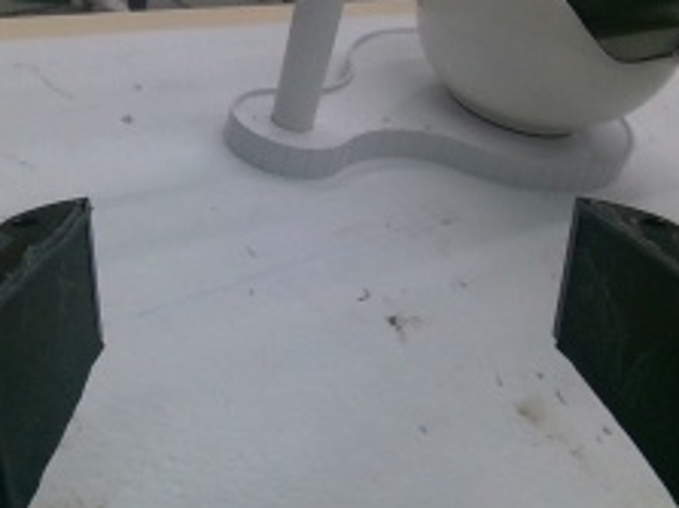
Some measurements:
<question>Estimate the camera's range to the point at (558, 38). Report lengths in inches. No need to be exact.</question>
<answer>Approx. 12 inches</answer>
<question>From this vantage point, how far off is the point at (254, 153) in inches? No need to be exact.</question>
<answer>Approx. 11 inches</answer>
<question>Find how much deeper the point at (382, 74) is than the point at (120, 250) in this image. Report lengths in inches. No need to be exact.</question>
<answer>Approx. 6 inches</answer>
